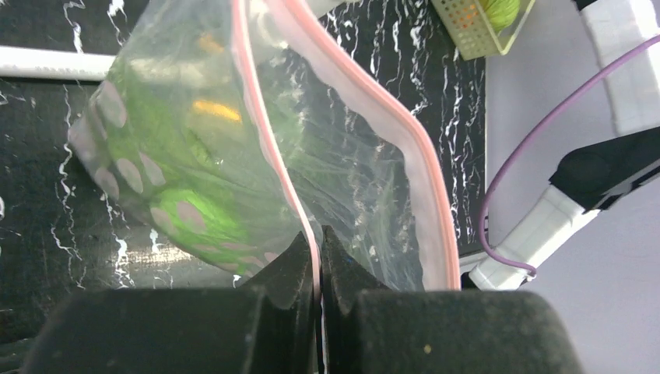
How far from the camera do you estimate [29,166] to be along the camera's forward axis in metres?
0.323

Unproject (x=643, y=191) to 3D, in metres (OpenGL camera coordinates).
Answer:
(0.571, -0.002, -0.594)

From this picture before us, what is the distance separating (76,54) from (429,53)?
1.856 ft

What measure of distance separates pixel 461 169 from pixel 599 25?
35.0 centimetres

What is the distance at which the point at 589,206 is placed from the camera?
414mm

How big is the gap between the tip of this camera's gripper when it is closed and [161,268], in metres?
0.317

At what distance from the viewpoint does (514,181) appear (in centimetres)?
77.7

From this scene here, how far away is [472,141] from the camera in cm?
74.1

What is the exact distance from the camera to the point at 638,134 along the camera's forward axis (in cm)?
37.5

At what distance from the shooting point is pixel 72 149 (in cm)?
34.1

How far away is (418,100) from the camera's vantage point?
0.633m

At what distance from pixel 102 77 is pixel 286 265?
35.3 centimetres

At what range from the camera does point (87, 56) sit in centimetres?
32.9

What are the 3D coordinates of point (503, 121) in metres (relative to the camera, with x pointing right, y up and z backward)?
(0.416, 0.158, -0.775)

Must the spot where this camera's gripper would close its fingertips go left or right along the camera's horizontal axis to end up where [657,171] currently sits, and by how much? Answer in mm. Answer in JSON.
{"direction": "right", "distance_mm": 394}

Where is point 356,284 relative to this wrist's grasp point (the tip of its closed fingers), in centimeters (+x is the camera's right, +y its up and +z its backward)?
(1.0, -0.5, 6.7)

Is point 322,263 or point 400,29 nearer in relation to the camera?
point 322,263

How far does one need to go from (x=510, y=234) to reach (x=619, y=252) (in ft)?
1.027

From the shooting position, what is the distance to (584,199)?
413 mm

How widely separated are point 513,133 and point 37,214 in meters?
0.856

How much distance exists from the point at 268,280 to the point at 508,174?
0.835 m

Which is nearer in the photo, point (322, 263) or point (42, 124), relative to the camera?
point (322, 263)

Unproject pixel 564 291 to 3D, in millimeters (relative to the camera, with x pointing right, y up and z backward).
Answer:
(513, -215, -709)

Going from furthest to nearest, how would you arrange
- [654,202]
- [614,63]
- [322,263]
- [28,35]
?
[654,202]
[614,63]
[28,35]
[322,263]

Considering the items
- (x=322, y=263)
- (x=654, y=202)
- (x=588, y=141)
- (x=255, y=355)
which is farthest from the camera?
(x=588, y=141)

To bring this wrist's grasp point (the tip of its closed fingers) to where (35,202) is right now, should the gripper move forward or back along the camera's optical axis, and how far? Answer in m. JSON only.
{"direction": "forward", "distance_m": 0.177}

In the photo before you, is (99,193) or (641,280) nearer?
(99,193)
